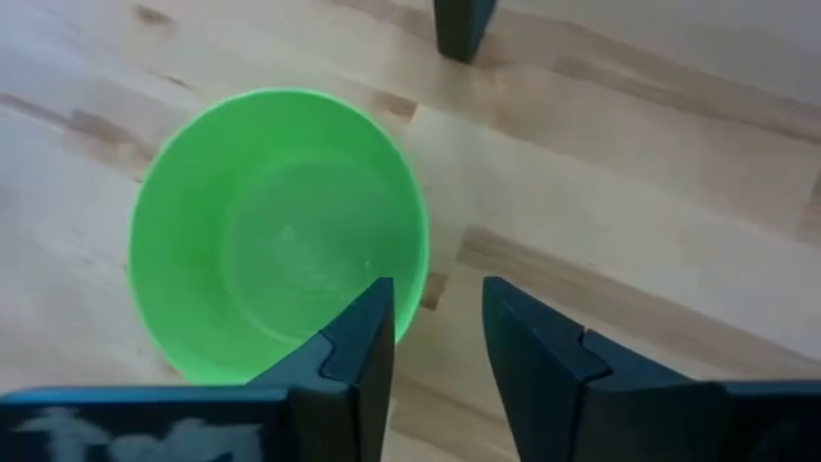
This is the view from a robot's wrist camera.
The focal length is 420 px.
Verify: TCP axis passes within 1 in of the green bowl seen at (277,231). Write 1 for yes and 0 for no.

0

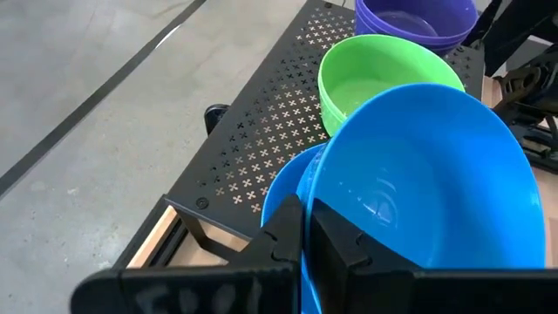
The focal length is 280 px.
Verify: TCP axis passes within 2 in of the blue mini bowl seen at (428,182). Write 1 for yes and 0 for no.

0

